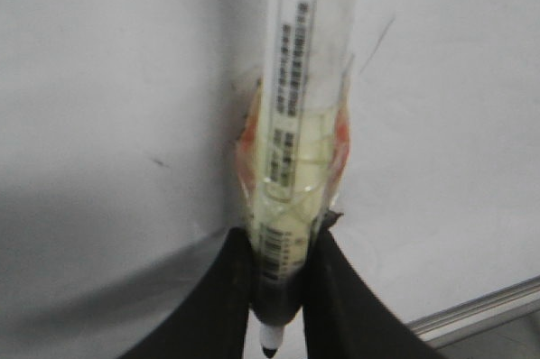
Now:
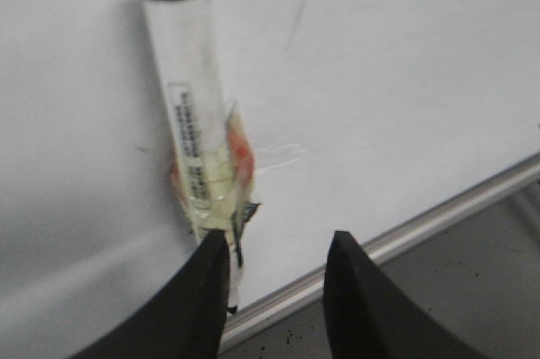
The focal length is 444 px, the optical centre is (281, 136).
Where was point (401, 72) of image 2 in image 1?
[485, 126]
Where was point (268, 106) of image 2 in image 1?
hidden
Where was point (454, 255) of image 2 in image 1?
hidden
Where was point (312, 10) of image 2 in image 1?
[404, 27]
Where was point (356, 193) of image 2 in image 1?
[397, 261]
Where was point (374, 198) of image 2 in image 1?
[416, 272]
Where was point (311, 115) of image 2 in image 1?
[370, 157]
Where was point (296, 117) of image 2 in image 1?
[352, 157]
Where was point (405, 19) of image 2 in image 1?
[507, 62]
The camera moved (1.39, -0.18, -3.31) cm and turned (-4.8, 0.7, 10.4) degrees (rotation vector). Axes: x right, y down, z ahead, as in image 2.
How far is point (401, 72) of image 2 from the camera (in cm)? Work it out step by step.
Match in image 1: (485, 126)
Lens distortion: small
Without the rotation = (485, 126) rotated by (4.8, -0.7, -10.4) degrees = (472, 53)
Disparity in x = 472 - 401 = 71 px
Pixels from centre = 472 - 281 = 191 px
Depth = (focal length · move right - pixels from centre · move ahead) / disparity = (444 · 1.39 - 191 · (-3.31)) / 71 = (617.16 - (-632.21)) / 71 = 1249.37 / 71 = 17.6 cm
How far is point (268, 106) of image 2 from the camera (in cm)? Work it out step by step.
Match in image 1: hidden, so can't triangulate
Depth ≈ 16.0 cm
